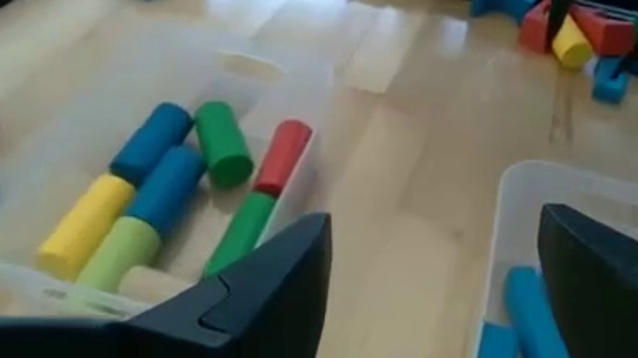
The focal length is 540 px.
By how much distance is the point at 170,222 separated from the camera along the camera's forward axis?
343 millimetres

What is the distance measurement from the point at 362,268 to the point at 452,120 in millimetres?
161

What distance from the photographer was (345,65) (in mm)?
484

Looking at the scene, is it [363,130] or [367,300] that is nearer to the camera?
[367,300]

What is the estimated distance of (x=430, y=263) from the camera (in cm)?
34.5

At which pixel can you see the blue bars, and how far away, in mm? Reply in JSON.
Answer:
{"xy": [523, 335], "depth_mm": 291}

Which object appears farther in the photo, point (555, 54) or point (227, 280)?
point (555, 54)

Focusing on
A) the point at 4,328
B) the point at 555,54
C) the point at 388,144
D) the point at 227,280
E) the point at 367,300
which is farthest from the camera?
the point at 555,54

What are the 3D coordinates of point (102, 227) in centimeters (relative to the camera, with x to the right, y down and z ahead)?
(-12.6, 2.8, 33.2)

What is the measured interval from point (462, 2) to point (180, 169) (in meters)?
0.367

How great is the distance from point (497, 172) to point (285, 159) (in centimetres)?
16.1

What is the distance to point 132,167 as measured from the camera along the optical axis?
1.181ft

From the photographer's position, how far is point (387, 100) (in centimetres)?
45.2

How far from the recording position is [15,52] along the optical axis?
491 millimetres

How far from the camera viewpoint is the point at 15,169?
40.0cm

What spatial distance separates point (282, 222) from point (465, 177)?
144mm

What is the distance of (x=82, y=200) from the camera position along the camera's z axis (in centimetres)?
34.1

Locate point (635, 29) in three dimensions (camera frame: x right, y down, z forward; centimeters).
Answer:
(30.1, -14.2, 47.6)
